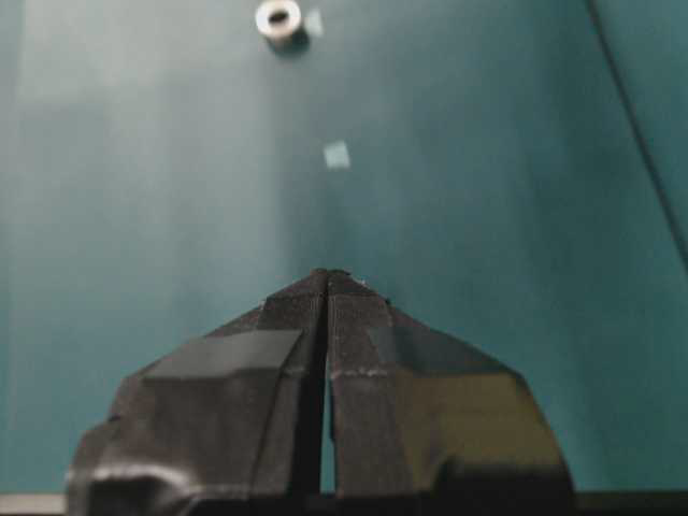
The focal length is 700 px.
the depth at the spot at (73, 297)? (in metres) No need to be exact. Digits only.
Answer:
0.36
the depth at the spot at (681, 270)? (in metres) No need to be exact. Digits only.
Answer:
0.32
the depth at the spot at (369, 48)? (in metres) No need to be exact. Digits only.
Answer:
0.38
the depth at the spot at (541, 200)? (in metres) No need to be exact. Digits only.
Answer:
0.34
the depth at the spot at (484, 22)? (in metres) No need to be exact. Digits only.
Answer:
0.38
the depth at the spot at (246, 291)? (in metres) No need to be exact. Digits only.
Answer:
0.35
